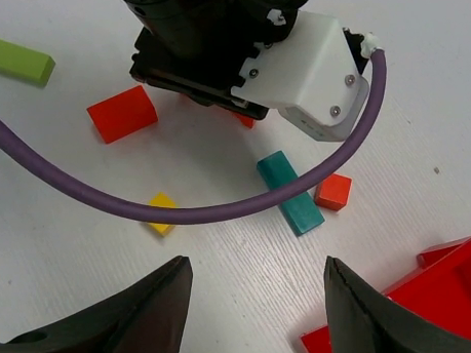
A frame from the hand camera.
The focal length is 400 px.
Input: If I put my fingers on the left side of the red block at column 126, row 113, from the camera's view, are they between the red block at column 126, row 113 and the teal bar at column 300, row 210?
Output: no
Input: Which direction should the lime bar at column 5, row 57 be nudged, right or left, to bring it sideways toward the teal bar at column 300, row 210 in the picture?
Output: right
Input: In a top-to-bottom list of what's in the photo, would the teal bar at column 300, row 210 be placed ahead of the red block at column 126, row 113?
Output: no
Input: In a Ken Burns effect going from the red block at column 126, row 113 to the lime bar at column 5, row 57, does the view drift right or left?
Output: left
